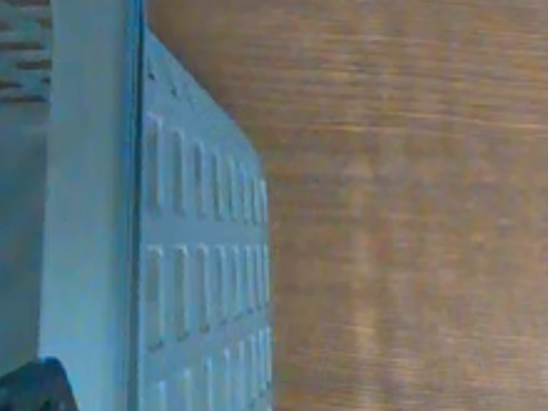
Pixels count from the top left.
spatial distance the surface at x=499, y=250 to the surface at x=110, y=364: 28.5 centimetres
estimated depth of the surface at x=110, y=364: 17.2 centimetres
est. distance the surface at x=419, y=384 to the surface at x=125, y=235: 28.3 centimetres
